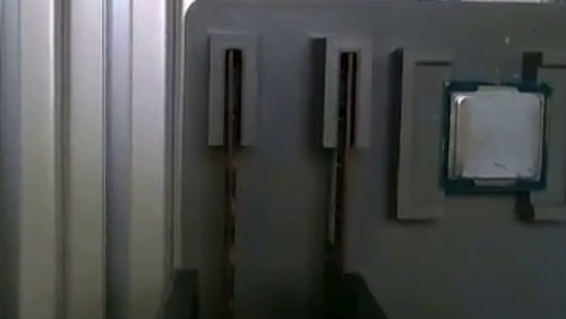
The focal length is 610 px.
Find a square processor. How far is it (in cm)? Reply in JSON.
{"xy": [495, 119], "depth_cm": 19.9}
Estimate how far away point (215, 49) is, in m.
0.188
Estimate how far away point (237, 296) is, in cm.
21.2
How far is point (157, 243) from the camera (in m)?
0.219
